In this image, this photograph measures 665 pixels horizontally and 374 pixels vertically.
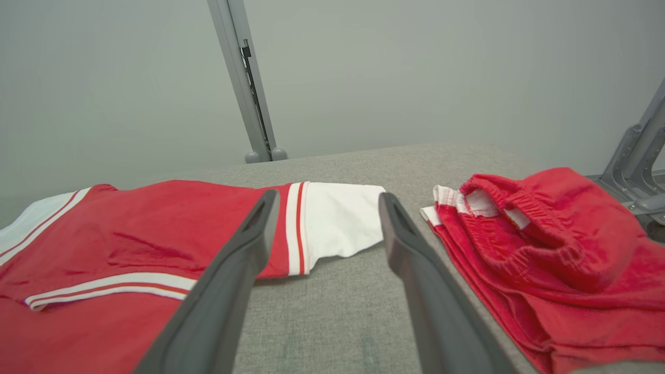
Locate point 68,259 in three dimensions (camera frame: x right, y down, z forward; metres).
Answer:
(-0.234, 0.068, 0.216)

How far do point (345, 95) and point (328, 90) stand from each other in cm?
4.1

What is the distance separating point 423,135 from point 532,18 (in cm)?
33.5

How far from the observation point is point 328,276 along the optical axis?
199 mm

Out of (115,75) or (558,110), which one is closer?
(115,75)

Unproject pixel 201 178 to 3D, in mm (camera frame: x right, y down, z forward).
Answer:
(-188, -8, 368)

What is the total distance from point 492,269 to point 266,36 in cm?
57.2

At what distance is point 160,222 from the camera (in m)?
0.233

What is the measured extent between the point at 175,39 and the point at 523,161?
66.9cm

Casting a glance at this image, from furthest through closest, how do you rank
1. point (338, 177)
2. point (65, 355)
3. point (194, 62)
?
point (194, 62) > point (338, 177) > point (65, 355)

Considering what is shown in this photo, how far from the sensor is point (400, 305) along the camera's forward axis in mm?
177

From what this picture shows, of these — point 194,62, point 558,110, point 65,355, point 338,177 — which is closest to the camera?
point 65,355

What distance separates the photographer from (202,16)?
50.2cm

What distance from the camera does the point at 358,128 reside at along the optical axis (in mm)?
654

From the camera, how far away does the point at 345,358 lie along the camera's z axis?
0.153m

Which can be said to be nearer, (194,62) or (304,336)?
(304,336)

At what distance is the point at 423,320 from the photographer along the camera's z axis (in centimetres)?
6.5

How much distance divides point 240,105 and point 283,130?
11.7 centimetres

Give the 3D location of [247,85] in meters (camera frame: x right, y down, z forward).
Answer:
(-0.192, -0.227, 0.588)

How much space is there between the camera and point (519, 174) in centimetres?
29.8

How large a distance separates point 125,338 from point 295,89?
0.543 meters

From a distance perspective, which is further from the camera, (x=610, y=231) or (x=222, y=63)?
(x=222, y=63)

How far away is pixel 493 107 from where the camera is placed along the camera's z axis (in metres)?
0.636
